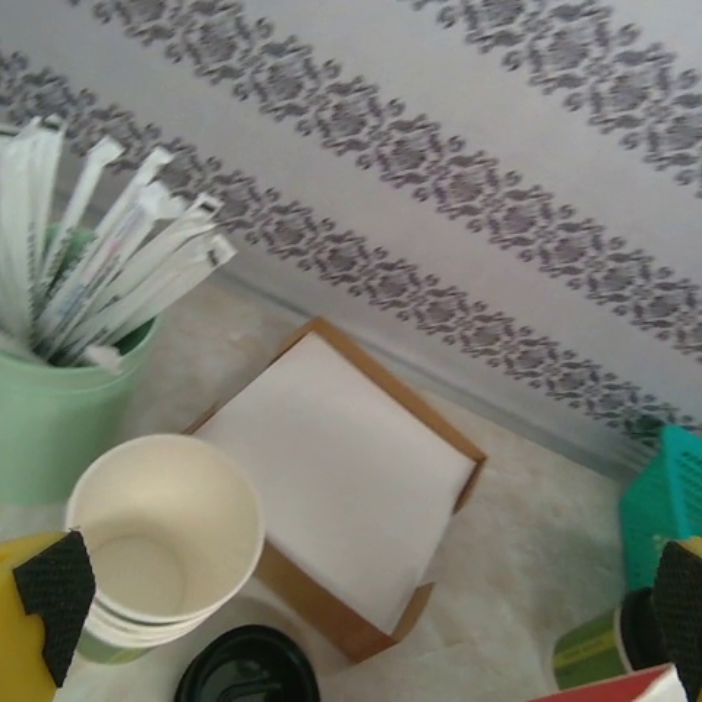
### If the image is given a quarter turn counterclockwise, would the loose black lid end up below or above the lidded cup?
Below.

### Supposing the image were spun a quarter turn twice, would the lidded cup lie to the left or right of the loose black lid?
Left.

